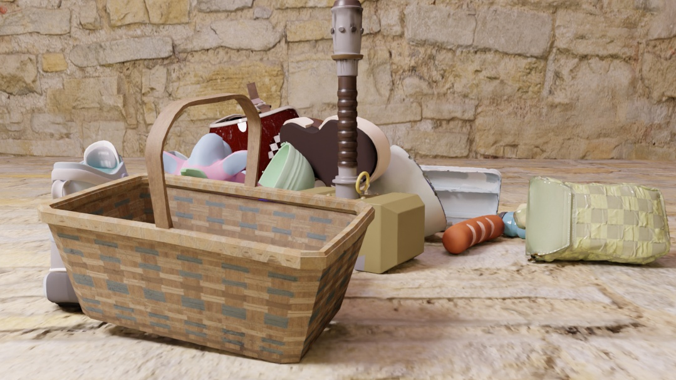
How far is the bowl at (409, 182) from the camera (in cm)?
89.1
